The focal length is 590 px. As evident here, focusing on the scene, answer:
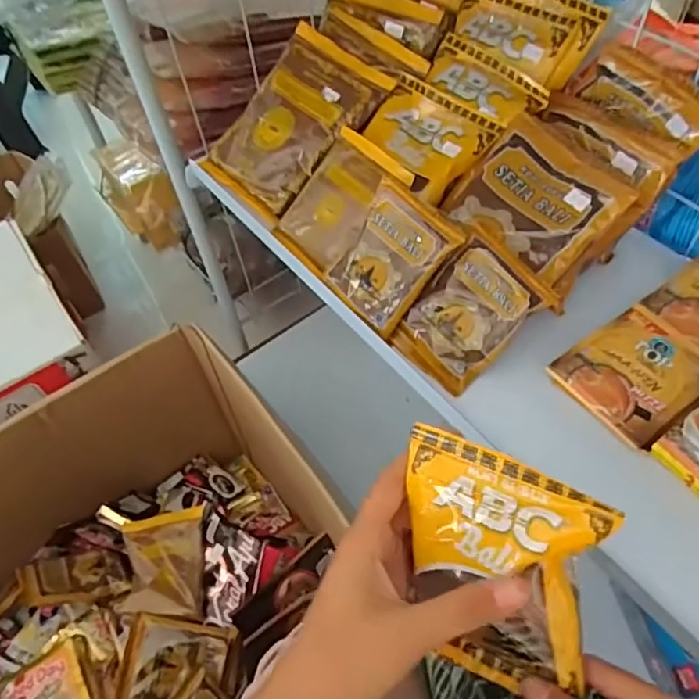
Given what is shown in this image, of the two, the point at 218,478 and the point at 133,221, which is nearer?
the point at 218,478

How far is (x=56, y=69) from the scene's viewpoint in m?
0.82

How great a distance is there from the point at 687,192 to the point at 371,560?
0.48 m

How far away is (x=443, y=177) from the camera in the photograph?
0.54 m

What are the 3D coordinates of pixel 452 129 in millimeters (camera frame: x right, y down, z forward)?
(95, -203, 548)

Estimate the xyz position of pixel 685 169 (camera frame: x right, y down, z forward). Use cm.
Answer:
(31.6, -17.0, 55.9)

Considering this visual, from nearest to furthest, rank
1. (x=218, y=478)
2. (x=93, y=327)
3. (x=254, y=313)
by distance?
(x=218, y=478) → (x=254, y=313) → (x=93, y=327)

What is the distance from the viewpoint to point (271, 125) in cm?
60.9

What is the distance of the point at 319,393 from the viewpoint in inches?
41.30

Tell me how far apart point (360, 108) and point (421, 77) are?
0.07m

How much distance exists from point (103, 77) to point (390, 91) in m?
0.43

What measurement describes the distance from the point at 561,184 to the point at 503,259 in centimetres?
8.6

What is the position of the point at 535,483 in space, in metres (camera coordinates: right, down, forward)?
(0.081, 0.059, 0.259)

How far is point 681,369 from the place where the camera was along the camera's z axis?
47.1 centimetres

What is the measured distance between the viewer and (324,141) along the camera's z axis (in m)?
0.58

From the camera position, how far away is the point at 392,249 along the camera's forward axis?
49.4 cm

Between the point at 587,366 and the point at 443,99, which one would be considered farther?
the point at 443,99

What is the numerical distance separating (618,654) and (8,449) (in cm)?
74.2

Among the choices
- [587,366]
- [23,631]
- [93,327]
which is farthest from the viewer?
[93,327]

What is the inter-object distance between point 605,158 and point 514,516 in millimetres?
378

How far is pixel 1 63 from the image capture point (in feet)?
4.33

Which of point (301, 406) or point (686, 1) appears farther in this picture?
point (686, 1)

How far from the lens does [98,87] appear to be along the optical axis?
79.0 cm
